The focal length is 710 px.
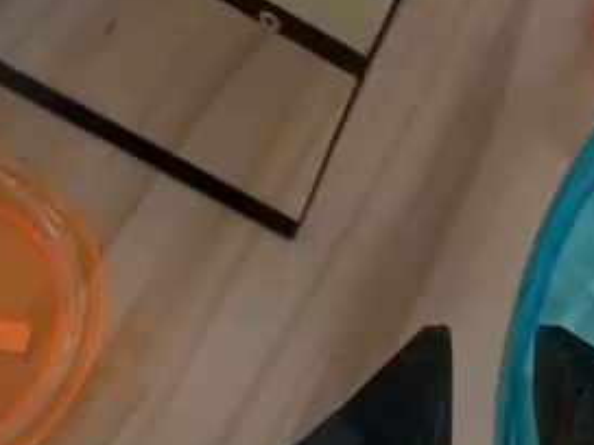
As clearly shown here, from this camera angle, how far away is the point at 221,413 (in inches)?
12.82

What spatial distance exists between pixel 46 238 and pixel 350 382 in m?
0.153

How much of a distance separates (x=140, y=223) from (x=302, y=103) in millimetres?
109

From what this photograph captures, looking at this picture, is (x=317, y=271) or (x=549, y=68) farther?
(x=549, y=68)

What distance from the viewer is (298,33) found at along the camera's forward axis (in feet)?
0.795

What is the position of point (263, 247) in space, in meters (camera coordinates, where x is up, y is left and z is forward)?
(-0.013, 0.015, 0.361)

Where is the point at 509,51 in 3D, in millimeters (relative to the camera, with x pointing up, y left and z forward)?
(111, -137, 442)

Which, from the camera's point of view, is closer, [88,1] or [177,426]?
[177,426]

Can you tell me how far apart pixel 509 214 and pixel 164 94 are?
0.647 ft

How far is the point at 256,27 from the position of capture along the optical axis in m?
0.414

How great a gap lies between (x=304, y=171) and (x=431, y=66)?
4.37 inches

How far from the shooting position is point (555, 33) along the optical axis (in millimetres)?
456

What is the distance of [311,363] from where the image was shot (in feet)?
1.118

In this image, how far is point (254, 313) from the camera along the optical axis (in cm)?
34.7

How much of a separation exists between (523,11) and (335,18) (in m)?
0.280

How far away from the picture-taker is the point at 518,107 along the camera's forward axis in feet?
1.396

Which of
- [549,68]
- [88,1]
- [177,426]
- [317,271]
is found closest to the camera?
[177,426]

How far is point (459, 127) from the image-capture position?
41.1 cm

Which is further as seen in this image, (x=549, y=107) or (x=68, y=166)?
(x=549, y=107)

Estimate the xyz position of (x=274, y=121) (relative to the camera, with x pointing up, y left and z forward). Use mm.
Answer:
(54, 10, 391)

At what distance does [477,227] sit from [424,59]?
112 mm

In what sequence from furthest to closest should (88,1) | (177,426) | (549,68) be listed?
(549,68), (88,1), (177,426)

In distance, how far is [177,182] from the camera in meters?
0.368
